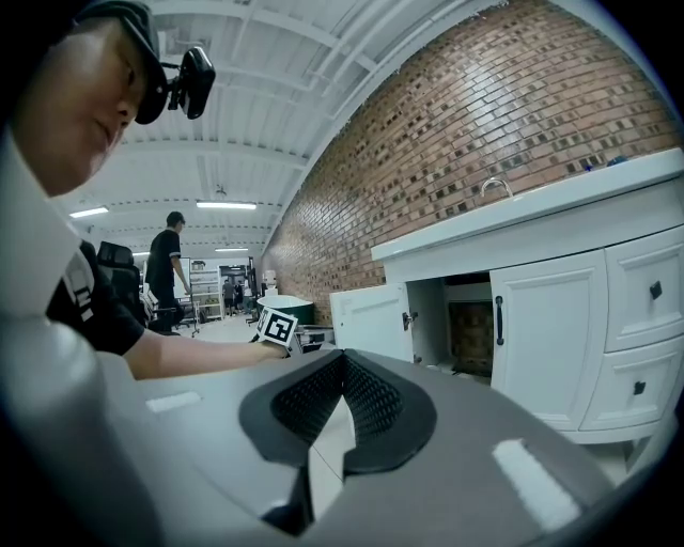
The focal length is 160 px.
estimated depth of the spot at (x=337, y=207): 5.4 feet
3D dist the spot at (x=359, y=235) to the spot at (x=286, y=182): 7.7 feet
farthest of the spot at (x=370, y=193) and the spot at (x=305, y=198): the spot at (x=305, y=198)
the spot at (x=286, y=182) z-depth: 9.2 feet
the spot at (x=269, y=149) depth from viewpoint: 6.5 feet
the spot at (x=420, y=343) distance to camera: 2.0 feet
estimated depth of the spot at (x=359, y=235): 4.5 feet
